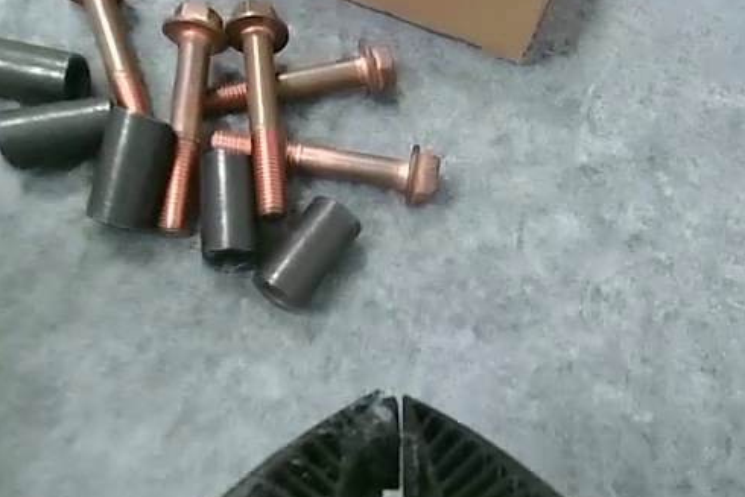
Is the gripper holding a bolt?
No, it's empty.
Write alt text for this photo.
Copper-coloured flanged bolts and dark cylindrical sleeves lie in a pile on a mottled grey surface, with black gripper fingers below.
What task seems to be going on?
The gripper seems to be about to pick up or sort the bolts and dark sleeves.
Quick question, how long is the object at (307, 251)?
1.4 inches
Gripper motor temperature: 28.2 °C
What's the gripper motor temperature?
28.2 °C
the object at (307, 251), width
0.7 inches
